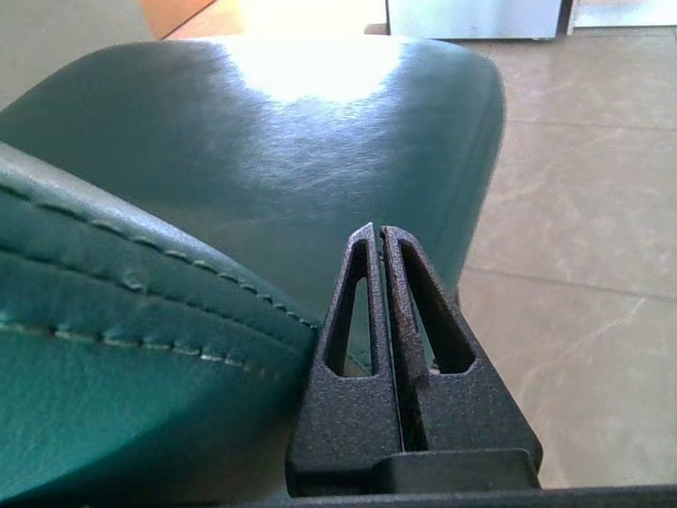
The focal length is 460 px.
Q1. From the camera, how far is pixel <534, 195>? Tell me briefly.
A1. The camera sees pixel <534, 195> at a depth of 1.095 meters.

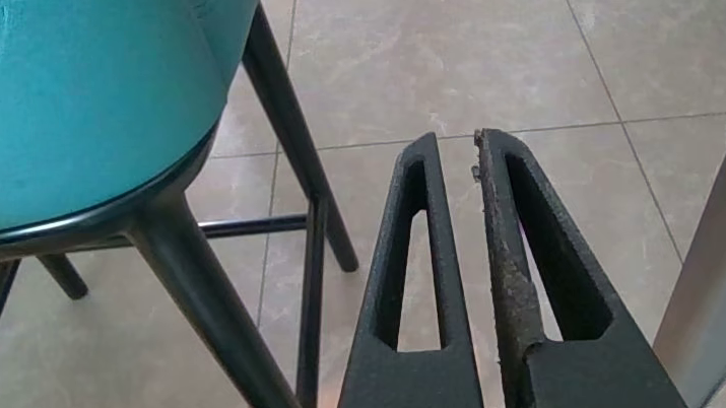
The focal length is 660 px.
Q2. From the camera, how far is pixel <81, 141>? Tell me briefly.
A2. The camera sees pixel <81, 141> at a depth of 0.288 meters.

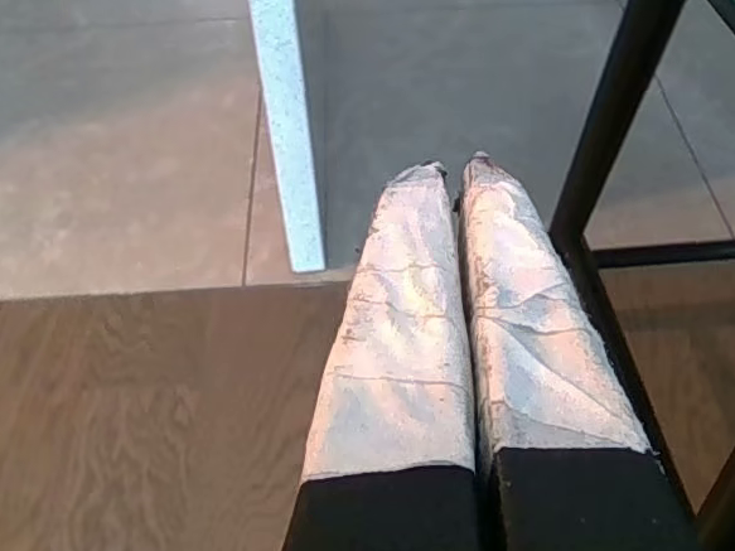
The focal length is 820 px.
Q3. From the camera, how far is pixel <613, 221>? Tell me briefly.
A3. The camera sees pixel <613, 221> at a depth of 1.045 meters.

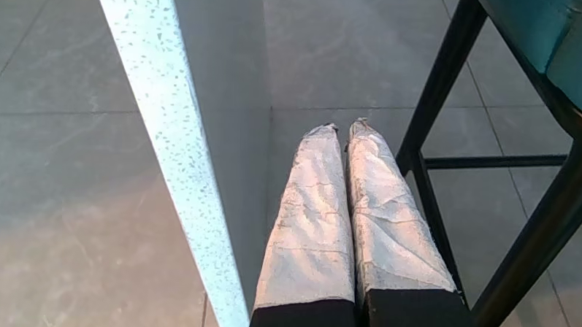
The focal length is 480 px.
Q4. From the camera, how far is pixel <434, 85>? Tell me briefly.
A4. The camera sees pixel <434, 85> at a depth of 0.666 meters.

